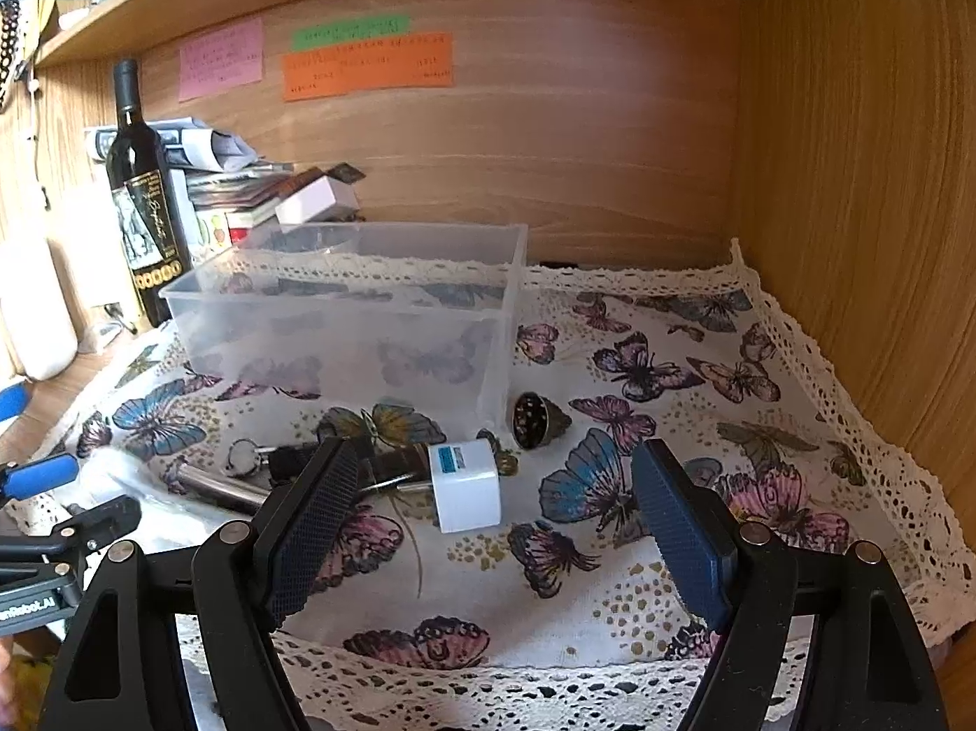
1. the white plug cube, width
approx. 2.9 cm
2. Distance of the butterfly cloth from the lens?
approx. 24.0 cm
3. The metal bar and the wine bottle: which one is nearer to the camera?
the metal bar
